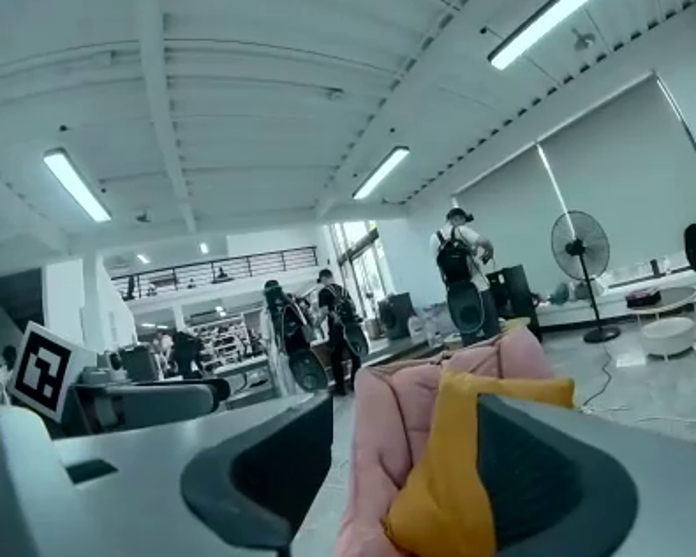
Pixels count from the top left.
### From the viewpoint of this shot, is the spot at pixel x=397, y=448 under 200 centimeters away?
Yes

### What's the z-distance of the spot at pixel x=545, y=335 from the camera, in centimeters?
About 291.2 centimeters

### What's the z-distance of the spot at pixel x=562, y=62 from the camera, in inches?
About 66.4 inches

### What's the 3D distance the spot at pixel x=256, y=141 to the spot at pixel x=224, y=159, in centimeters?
About 44.1 centimeters

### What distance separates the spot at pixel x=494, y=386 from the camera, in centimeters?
About 60.6 centimeters

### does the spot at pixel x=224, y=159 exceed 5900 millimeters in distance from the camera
No

